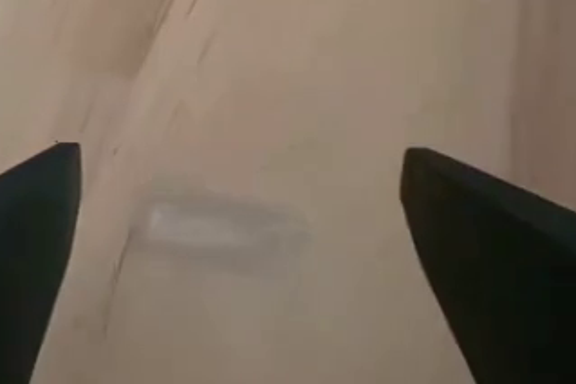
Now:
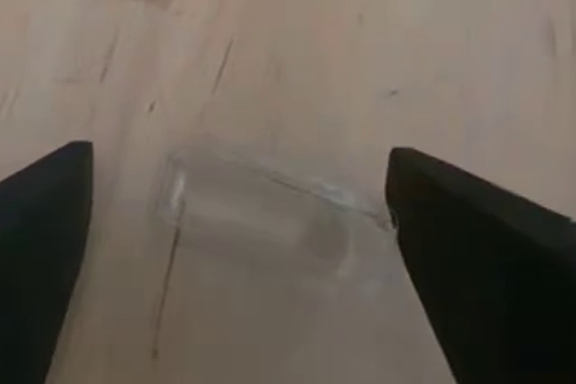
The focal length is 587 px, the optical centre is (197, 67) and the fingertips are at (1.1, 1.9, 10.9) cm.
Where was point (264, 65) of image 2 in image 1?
[203, 122]
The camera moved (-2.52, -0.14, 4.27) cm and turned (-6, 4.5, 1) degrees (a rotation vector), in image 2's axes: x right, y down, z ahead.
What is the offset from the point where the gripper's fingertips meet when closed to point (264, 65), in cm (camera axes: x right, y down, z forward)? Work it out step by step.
In image 1: (203, 122)
Lens distortion: small
With the camera's turn undone = (203, 122) rotated by (6, -4.5, -1) degrees = (157, 61)
Parallax in x = 157 - 264 = -107 px
Pixels from centre = 157 - 197 = -40 px
Depth = (focal length * move right - pixels from centre * move ahead) / parallax = (587 * (-2.52) - (-40) * 4.27) / (-107) = (-1479.24 - (-170.8)) / (-107) = -1308.44 / (-107) = 12.2 cm
Right of the camera = (x - centre x) * depth / focal length = (264 - 197) * 12.2 / 587 = 1.4 cm
Down from the camera = (y - centre y) * depth / focal length = (65 - 67) * 12.2 / 587 = 0.0 cm
From the fingertips = (right, down, depth) - fingertips = (1.4, 0.0, 12.2) - (1.1, 1.9, 10.9) = (0.3, -1.9, 1.3) cm
Between the fingers? no
